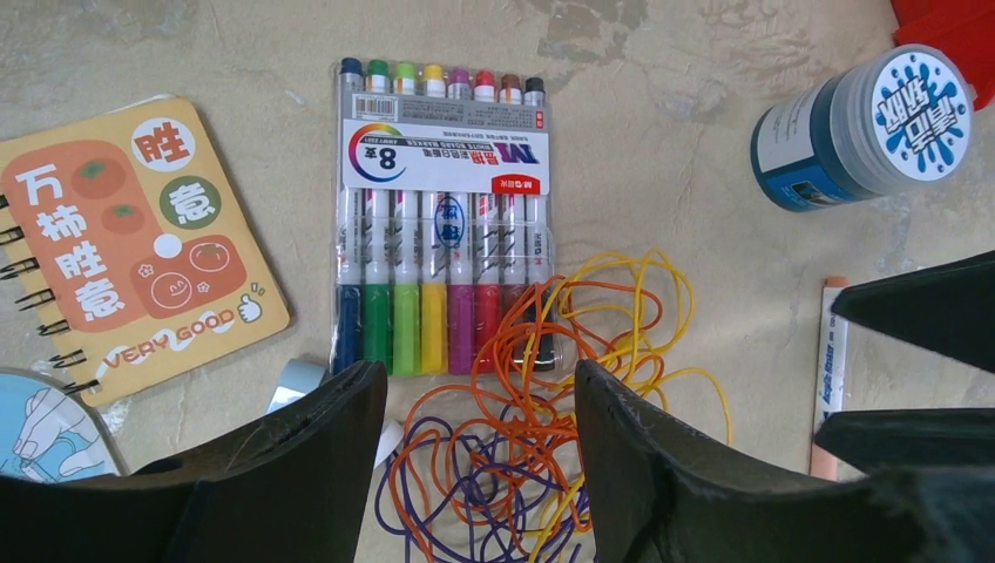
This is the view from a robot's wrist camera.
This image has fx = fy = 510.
Query: If the left half of the photo were blacked out, could you still see the orange notebook?
Result: No
Query: Sweeping sideways from the photo's centre, which direction gets you to the orange notebook before you hit the edge, right or left?
Result: Left
